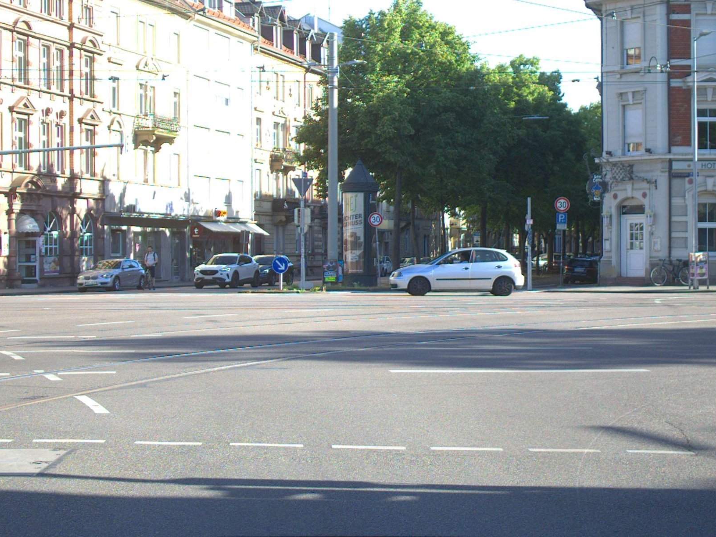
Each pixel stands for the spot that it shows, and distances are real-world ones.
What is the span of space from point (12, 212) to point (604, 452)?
58.1 m

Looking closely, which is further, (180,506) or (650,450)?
(650,450)

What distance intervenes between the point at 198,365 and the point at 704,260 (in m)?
38.5

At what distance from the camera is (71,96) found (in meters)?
71.8

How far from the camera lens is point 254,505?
855 centimetres

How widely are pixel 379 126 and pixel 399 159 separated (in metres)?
3.71

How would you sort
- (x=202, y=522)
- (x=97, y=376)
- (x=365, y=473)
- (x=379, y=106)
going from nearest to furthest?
(x=202, y=522) < (x=365, y=473) < (x=97, y=376) < (x=379, y=106)

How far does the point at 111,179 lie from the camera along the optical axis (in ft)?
248

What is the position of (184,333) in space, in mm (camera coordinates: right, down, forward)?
(-2668, 985, 23523)

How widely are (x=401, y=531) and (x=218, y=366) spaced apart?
9.56m

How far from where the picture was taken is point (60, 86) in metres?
71.3

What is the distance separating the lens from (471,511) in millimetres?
8571

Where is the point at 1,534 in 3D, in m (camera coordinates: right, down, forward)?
(-1.79, 1.32, 7.66)

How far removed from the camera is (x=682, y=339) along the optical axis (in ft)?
73.6

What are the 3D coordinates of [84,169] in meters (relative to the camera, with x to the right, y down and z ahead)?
(-13.08, -4.70, 73.21)

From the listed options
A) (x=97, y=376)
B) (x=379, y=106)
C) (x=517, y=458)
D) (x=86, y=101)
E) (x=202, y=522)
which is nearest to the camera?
(x=202, y=522)

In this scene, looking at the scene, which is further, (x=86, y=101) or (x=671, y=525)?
(x=86, y=101)

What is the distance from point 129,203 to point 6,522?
2774 inches

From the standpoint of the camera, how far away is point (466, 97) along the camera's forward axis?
2693 inches

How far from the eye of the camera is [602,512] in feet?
28.5

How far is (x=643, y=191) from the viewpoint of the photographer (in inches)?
2314

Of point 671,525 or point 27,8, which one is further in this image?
point 27,8

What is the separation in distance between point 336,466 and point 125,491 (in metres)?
1.76
